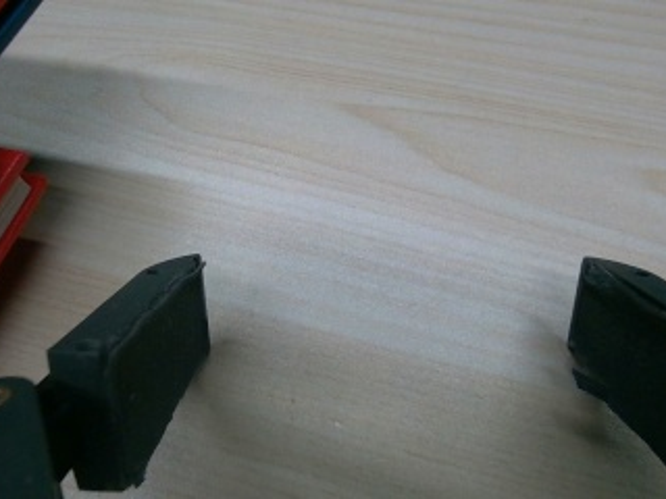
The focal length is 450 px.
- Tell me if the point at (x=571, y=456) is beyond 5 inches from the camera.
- No
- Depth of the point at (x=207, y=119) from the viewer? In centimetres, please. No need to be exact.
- 13 centimetres
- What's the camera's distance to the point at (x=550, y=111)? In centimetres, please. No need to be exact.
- 12 centimetres
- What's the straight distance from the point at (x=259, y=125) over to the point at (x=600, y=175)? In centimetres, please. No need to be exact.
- 9 centimetres
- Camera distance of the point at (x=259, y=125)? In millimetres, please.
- 127 millimetres
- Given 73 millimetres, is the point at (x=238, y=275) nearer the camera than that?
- No
